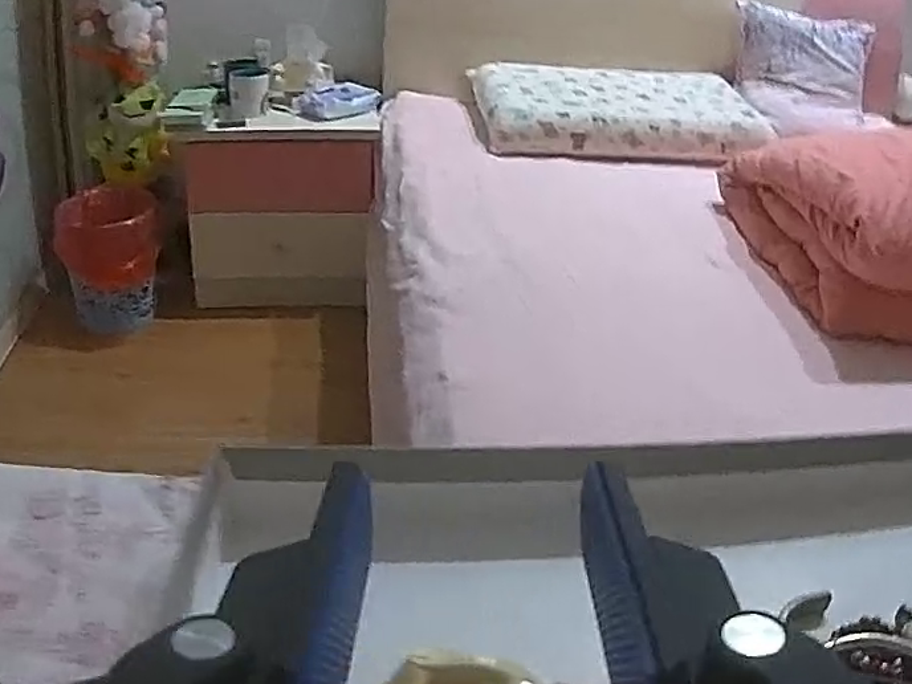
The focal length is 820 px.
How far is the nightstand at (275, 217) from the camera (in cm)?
192.7
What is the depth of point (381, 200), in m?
1.621
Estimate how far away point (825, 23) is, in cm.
200.0
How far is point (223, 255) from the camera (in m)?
1.836
